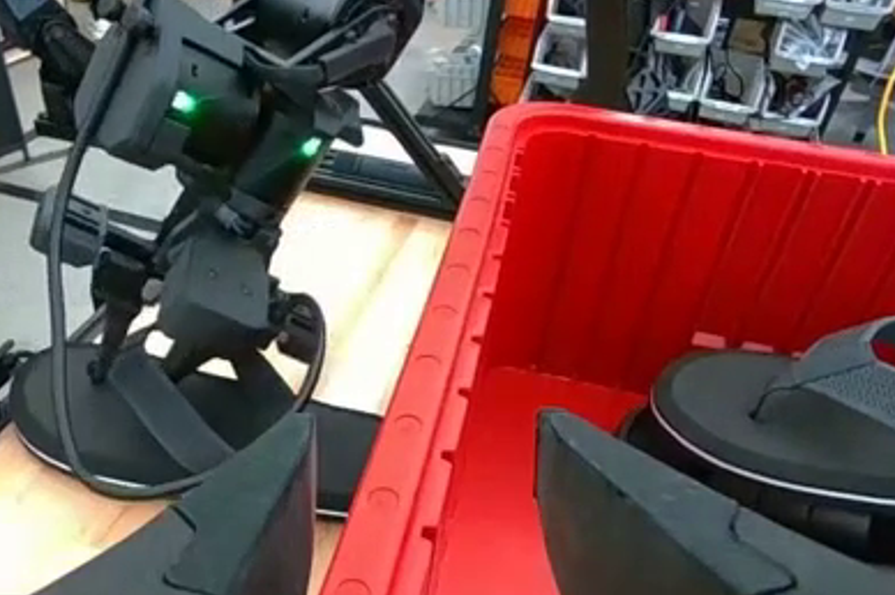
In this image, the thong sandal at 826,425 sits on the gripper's right.
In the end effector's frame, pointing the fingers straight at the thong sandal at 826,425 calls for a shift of 0.250 metres right and 0.143 metres down.
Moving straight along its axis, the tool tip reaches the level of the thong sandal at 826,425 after 0.264 metres.
